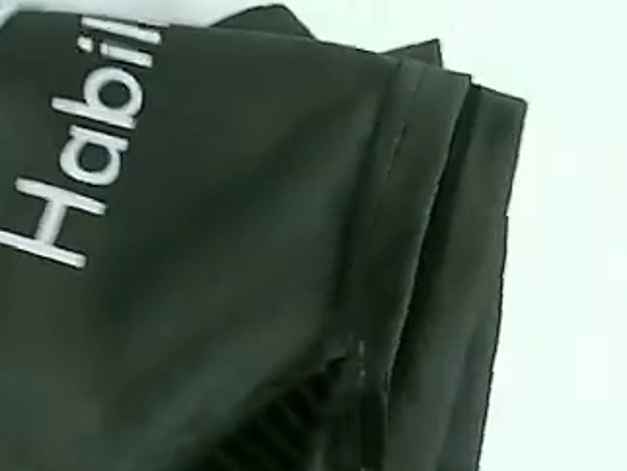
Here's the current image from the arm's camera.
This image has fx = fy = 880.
1. Depth of the dark grey shirt at (90, 362) from the viewer? Use meters.
0.241
2. What distance separates the surface at (20, 92) from the camera? Use meters.
0.251
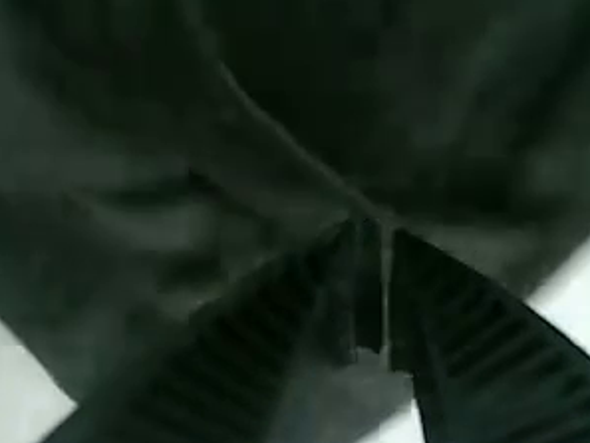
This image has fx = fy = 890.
3. Depth of the surface at (8, 243) from the viewer? Use meters.
0.194
4. What distance separates the surface at (372, 60) from the camera? Use meters.
0.173
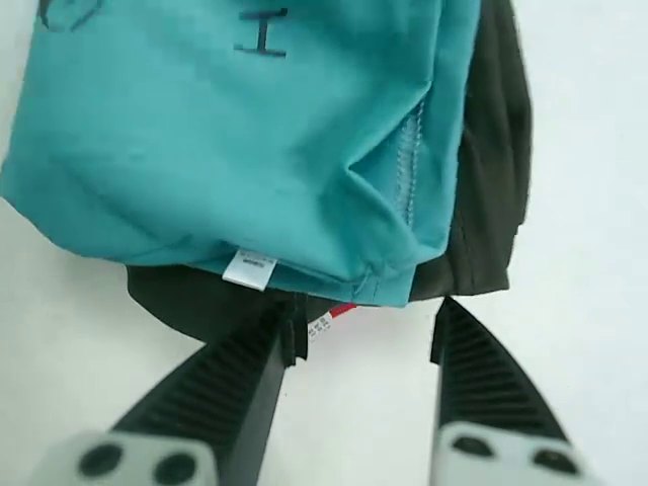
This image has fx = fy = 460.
5. Depth of the surface at (230, 274) from the viewer? Use meters.
0.146
6. What distance separates the black shirt at (490, 162) from the camera? Use meters.
0.168
